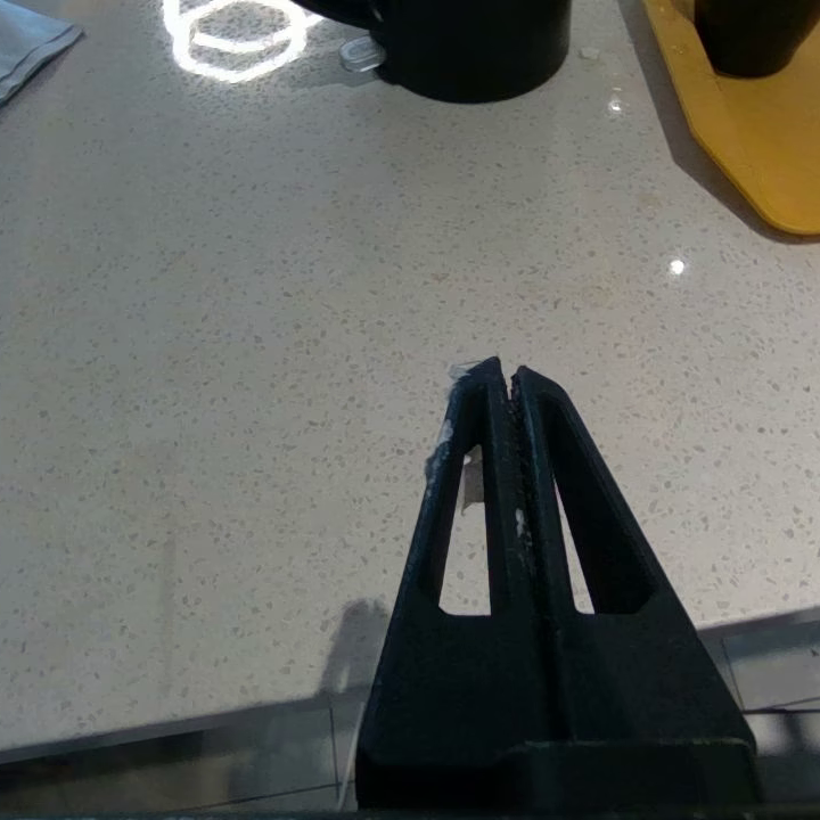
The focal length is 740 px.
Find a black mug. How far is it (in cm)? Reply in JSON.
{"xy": [466, 49], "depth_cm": 45.4}
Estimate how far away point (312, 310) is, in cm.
40.8
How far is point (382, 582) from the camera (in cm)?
33.7
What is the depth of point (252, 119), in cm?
48.1
